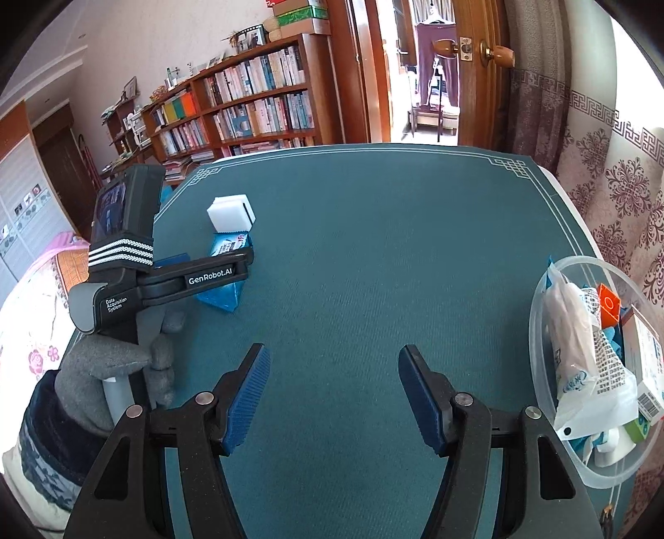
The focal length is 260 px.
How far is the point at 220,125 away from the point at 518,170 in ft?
5.340

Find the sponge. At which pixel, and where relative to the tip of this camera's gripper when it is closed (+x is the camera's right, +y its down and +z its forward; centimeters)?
(231, 212), offset (-12.9, -12.2, 16.9)

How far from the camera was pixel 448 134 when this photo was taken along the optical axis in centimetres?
254.1

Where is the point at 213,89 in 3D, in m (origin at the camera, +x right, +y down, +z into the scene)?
(-0.730, -1.164, 1.097)

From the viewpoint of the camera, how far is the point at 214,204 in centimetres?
30.1

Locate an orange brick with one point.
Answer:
(609, 305)

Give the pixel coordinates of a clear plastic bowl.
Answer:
[544,290]

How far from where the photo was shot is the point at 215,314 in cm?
24.0

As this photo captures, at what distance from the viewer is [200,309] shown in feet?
0.811

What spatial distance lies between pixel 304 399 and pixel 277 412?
0.077 feet

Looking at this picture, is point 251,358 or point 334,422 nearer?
point 251,358

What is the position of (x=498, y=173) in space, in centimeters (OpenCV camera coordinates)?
(27.4, -17.7, 33.0)

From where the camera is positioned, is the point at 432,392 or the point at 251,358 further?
the point at 251,358

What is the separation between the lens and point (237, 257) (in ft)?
0.610

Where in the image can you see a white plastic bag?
(581, 353)

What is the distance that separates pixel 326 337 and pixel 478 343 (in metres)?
0.127

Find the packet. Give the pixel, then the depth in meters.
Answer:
(222, 294), 0.239 meters

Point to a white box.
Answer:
(645, 353)

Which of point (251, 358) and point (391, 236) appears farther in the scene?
point (391, 236)

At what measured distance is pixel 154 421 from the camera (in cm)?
6.1

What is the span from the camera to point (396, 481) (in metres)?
0.127

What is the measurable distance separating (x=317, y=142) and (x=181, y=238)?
1.012m

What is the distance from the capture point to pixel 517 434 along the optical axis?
0.181 feet
